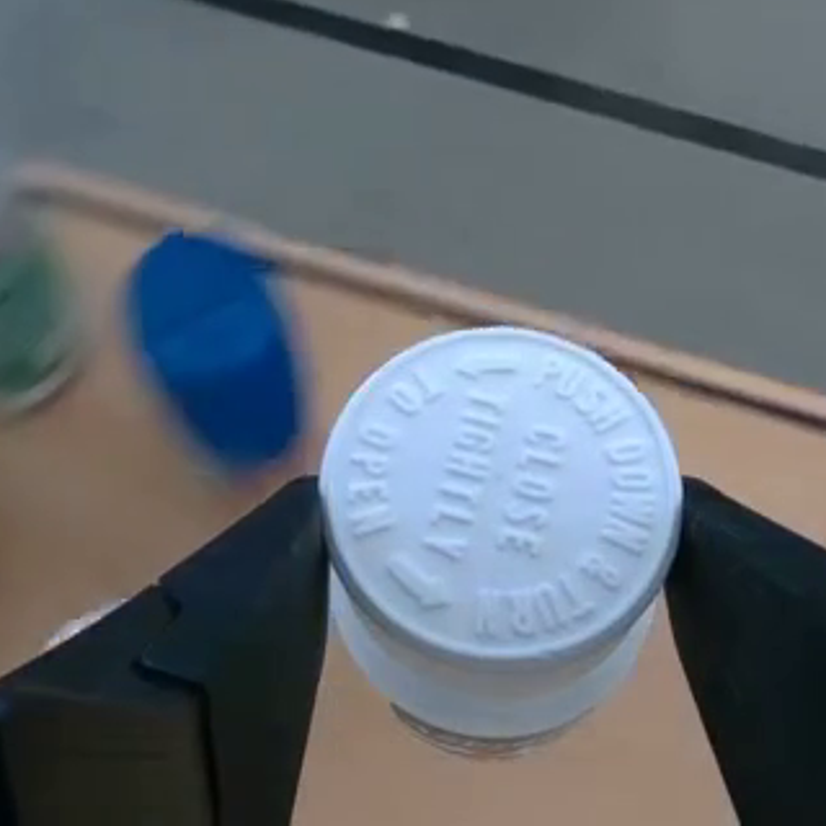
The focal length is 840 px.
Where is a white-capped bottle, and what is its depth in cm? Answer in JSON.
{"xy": [499, 512], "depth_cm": 9.7}
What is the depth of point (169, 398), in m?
0.217
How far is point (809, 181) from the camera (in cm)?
158.8
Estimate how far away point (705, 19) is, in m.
1.751
